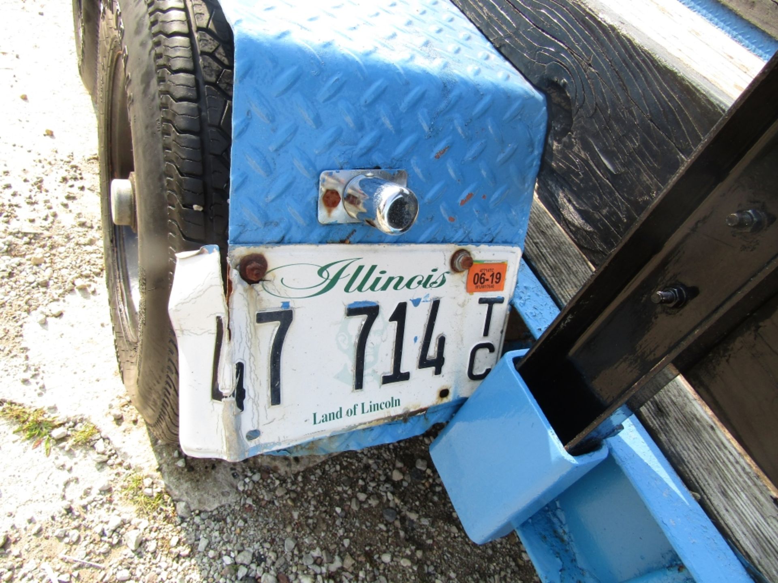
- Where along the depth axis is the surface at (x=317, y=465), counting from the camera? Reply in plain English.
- 0.93 m or so.
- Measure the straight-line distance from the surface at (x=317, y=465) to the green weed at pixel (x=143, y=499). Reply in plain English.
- That's roughly 0.22 m.
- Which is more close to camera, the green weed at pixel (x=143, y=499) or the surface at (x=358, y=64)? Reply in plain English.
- The closer one is the surface at (x=358, y=64).
